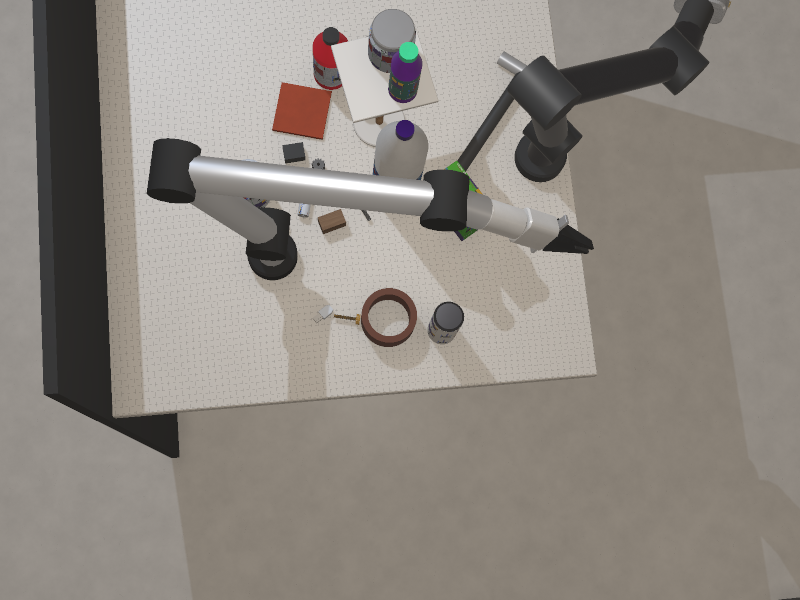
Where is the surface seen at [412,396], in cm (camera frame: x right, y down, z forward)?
(3.2, 25.0, 288.2)

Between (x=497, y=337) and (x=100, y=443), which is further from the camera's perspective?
(x=100, y=443)

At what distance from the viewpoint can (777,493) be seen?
288.5cm

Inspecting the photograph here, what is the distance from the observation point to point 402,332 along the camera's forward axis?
77.85 inches

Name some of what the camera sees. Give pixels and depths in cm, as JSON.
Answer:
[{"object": "can", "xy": [445, 322], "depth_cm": 189.8}, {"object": "bottle", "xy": [325, 58], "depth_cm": 199.6}]

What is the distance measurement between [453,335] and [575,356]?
0.806 feet

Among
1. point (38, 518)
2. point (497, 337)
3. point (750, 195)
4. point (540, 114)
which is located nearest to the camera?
point (540, 114)

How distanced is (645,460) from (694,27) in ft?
4.629

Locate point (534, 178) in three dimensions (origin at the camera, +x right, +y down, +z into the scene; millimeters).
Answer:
(252, -228, 2082)

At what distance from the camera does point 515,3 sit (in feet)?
7.142

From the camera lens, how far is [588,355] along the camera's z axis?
2038 mm

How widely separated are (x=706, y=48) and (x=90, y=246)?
6.466 feet

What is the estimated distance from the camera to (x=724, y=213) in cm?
303.8

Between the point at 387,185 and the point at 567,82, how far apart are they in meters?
0.296

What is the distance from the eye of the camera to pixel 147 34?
6.949 ft

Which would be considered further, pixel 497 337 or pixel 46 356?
pixel 497 337

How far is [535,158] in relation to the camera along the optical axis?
204.7cm

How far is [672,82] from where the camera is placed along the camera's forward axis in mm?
1737
